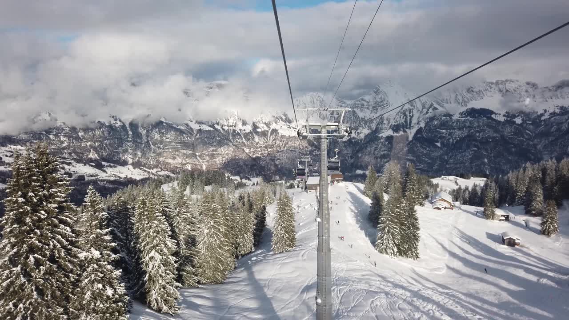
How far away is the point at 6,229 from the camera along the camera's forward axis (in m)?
14.8

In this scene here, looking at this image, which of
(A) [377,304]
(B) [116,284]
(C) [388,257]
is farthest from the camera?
(C) [388,257]

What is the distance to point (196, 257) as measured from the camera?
39.3m

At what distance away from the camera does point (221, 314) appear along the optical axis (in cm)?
2805

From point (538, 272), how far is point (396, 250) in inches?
782

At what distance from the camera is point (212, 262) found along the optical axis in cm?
3822

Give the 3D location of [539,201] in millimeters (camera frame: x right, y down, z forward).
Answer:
(64113, 10341, 78625)

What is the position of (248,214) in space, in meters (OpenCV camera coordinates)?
(-6.52, 9.88, 56.25)

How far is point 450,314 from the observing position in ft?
96.8

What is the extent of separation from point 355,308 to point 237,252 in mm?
30566

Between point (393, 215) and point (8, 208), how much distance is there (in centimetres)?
5096

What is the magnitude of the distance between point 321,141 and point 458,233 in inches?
2703

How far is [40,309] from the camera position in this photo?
14930 millimetres

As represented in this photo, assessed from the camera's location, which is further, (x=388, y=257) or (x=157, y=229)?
(x=388, y=257)

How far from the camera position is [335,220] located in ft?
241

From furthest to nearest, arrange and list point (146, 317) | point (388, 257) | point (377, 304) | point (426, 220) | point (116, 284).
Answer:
point (426, 220), point (388, 257), point (377, 304), point (146, 317), point (116, 284)

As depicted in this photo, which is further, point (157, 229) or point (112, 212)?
point (112, 212)

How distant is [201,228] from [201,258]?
364 centimetres

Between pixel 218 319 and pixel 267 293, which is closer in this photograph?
pixel 218 319

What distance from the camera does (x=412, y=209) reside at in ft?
193

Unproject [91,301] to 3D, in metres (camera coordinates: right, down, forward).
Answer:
(-11.31, 8.31, 18.34)

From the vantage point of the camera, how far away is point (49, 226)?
15945mm

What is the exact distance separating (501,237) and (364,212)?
2888cm
